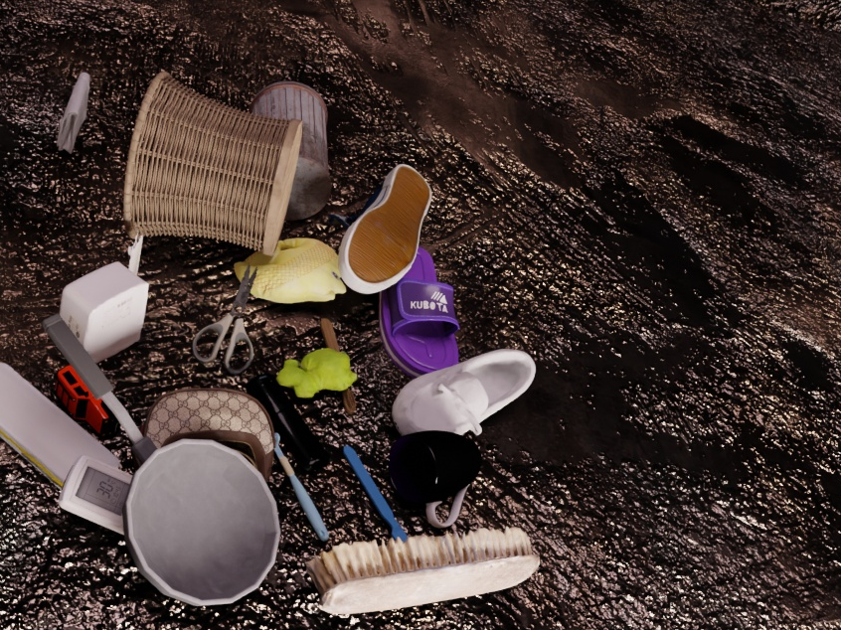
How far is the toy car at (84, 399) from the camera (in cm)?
105.4
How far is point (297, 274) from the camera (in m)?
1.272
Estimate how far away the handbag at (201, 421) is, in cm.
105.1
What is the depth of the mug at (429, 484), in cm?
111.7
